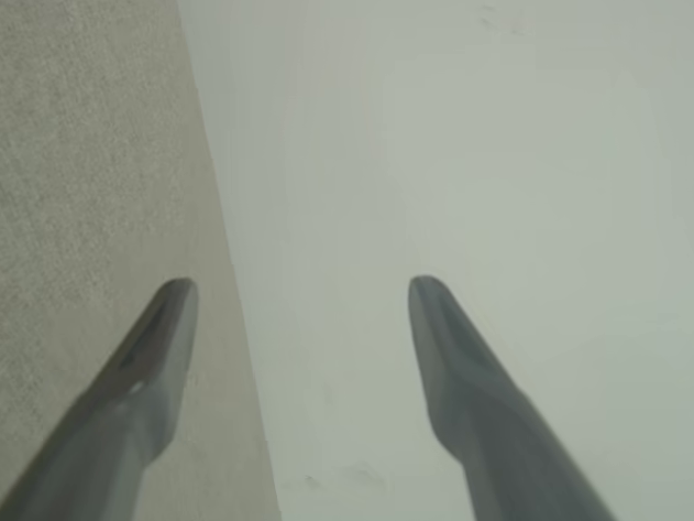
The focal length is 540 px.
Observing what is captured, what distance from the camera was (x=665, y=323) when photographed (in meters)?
0.74

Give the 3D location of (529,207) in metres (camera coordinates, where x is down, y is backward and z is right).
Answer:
(-0.064, -0.657, 0.217)

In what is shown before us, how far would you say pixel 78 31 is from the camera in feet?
0.72

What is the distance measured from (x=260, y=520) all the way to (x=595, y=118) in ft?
1.79

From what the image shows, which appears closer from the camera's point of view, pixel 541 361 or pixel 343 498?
pixel 541 361

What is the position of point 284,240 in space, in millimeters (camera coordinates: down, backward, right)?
(-26, -690, -82)

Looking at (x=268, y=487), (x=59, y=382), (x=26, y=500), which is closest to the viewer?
(x=26, y=500)

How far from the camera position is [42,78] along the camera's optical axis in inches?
7.64

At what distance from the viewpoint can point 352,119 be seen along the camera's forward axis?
0.60m

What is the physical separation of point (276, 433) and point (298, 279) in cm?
31.3

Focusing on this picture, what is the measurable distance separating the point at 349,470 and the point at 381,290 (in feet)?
1.27

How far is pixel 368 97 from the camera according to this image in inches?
23.18

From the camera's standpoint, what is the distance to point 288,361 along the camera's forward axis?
0.80m

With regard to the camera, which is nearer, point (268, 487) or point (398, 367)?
point (268, 487)

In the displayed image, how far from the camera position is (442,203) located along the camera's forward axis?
0.66 m

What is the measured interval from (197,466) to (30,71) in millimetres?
256

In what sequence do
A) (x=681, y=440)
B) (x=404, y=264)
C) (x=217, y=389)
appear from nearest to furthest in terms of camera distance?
(x=217, y=389) → (x=404, y=264) → (x=681, y=440)

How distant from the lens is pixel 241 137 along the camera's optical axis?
61.6cm

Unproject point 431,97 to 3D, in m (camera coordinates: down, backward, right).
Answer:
(-0.177, -0.588, 0.090)

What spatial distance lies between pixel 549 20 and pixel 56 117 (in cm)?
50.2

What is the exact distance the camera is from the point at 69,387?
210 mm

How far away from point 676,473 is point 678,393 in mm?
190

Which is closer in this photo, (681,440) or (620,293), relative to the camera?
(620,293)
